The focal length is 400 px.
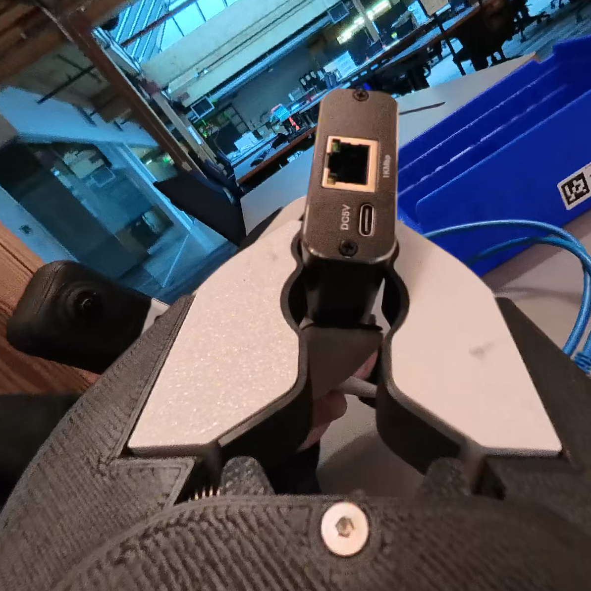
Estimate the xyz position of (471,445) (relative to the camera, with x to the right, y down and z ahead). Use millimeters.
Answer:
(29, 23, 63)

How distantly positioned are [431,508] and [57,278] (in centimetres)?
19.9

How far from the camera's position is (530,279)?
12.36 inches

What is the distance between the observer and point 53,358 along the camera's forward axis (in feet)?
0.673

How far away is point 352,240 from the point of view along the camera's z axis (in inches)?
3.83

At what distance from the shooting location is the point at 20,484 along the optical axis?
0.068 m

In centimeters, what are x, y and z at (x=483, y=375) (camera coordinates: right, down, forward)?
(3.6, 1.4, 7.3)

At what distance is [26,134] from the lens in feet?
16.303

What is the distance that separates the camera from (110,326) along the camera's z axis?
0.217m

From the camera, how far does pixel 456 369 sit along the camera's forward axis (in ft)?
0.245

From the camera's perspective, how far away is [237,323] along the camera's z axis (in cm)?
9.0

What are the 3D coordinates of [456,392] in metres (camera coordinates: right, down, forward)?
(0.030, 0.017, 0.071)

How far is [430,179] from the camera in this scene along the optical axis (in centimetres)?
49.5

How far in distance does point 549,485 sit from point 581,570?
0.041 ft
